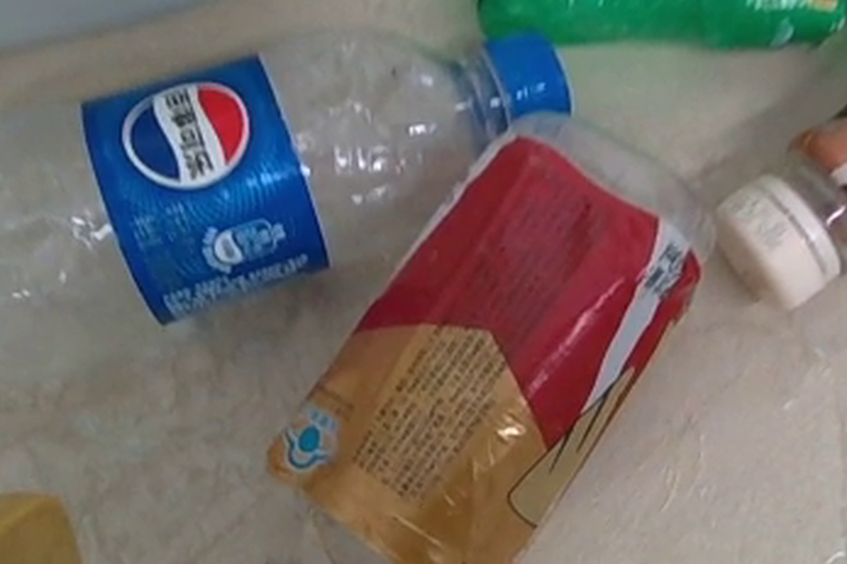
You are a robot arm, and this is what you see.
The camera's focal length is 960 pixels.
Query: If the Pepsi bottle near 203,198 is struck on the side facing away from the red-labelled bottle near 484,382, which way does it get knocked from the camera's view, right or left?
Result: Right
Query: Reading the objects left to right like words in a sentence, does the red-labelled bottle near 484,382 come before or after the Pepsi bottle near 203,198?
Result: After
